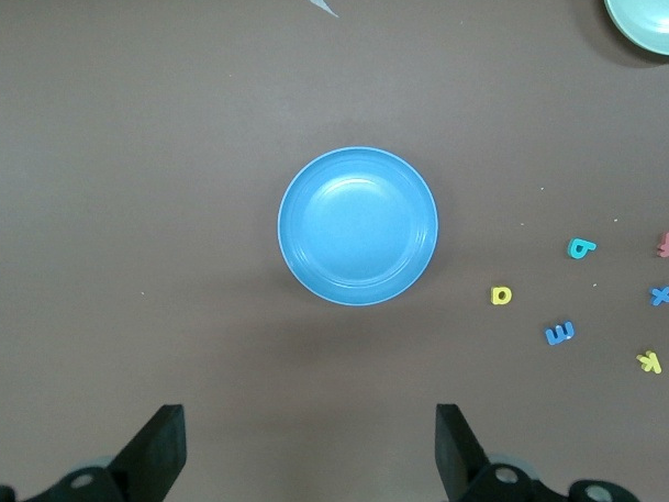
Please give distance of the spot at pixel (204,167) from the spot at pixel (400,297).
[1] 2551 millimeters [2] 1252 millimeters [3] 615 millimeters [4] 302 millimeters
4

Need to know if the spot at pixel (460,95) is further from the camera than the spot at pixel (290,478).
[1] Yes [2] No
2

How far off is the spot at pixel (543,319) from whoever took this picture?
[1] 974 millimeters [2] 568 millimeters
2

camera to the spot at pixel (400,297) distance pls
[1] 852 millimeters [2] 564 millimeters
2

Depth of the spot at pixel (204,167) from the viewer?
[1] 537 millimeters [2] 133 millimeters [3] 268 millimeters [4] 66 millimeters
1

